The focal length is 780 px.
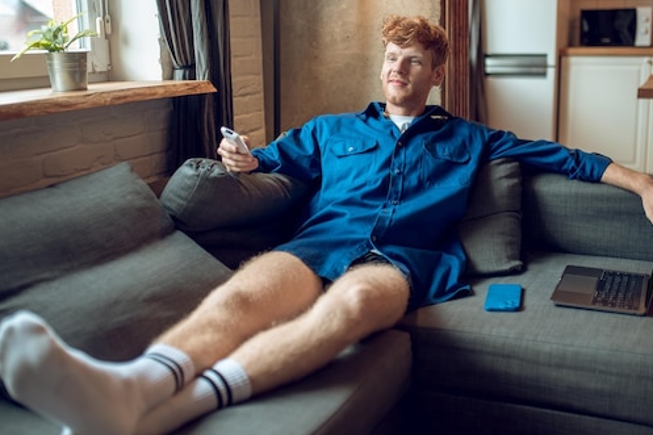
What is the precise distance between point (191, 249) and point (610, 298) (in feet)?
3.42

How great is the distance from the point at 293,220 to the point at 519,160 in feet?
2.35

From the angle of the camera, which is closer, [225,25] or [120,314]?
[120,314]

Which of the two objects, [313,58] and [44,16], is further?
[313,58]

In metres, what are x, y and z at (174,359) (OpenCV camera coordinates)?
(-0.28, 0.26, 1.45)

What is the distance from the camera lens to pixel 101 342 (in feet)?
5.18

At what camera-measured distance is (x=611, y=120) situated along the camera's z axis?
5.07 meters

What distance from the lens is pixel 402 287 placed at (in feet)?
6.17

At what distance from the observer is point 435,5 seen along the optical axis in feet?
11.6

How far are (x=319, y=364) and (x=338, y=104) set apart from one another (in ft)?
7.42

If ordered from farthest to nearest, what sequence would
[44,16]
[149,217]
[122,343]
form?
1. [44,16]
2. [149,217]
3. [122,343]

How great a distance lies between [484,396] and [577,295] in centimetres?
36

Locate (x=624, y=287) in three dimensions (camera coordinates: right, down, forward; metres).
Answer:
(0.76, 0.18, 1.98)

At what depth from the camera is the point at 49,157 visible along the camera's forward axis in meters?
2.24

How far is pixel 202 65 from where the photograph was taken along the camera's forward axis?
272 centimetres

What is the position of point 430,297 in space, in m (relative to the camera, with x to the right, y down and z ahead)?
(0.27, 0.20, 2.00)

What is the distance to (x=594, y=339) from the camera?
174 centimetres

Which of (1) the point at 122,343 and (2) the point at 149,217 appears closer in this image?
(1) the point at 122,343

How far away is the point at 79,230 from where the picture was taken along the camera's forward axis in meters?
1.75

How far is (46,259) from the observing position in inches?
65.5

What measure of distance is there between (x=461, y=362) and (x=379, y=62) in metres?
2.07

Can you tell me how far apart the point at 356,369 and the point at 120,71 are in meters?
1.64

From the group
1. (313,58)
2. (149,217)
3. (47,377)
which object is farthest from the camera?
(313,58)
